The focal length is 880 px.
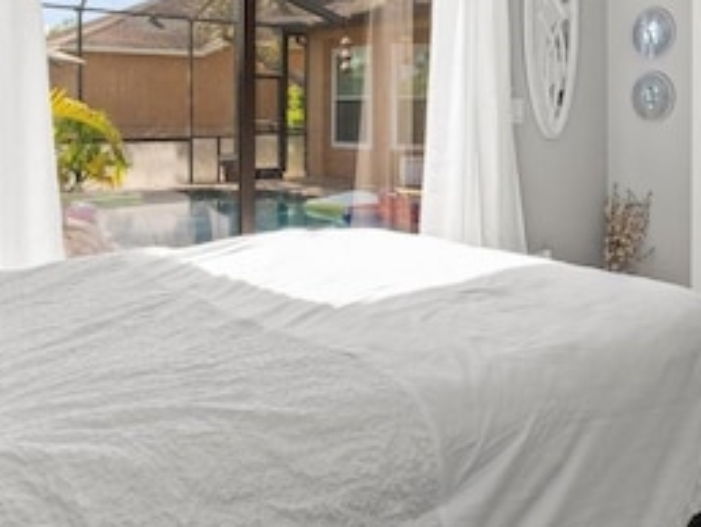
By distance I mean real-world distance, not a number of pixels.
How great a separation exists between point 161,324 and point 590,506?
78 cm

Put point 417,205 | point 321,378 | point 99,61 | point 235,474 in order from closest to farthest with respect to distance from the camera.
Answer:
point 235,474
point 321,378
point 99,61
point 417,205

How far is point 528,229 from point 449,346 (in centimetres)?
268

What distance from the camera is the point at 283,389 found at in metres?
1.24

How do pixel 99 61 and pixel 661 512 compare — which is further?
pixel 99 61

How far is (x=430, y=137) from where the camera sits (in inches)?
139

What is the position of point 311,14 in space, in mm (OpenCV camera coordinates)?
(-140, -944, 3330)

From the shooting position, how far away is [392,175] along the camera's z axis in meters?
3.73

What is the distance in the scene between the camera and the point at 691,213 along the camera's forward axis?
386 cm

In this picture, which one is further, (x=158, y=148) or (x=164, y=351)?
(x=158, y=148)

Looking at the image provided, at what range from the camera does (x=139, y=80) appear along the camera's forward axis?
9.81 ft

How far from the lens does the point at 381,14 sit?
11.7ft

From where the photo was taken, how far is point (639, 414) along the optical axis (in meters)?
1.41

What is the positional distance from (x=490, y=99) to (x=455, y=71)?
18cm

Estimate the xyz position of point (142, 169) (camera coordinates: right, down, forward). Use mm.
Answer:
(-654, -320, 3048)

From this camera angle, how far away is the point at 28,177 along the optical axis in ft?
8.33

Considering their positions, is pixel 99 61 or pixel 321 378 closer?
pixel 321 378

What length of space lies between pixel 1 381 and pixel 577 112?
3249 mm

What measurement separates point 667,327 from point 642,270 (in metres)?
2.76

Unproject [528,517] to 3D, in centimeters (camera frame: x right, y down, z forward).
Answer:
(26, 35, 126)

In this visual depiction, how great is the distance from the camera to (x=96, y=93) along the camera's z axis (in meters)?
2.91

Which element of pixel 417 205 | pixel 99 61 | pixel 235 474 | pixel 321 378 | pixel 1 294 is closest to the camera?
pixel 235 474

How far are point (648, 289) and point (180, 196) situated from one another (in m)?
1.86
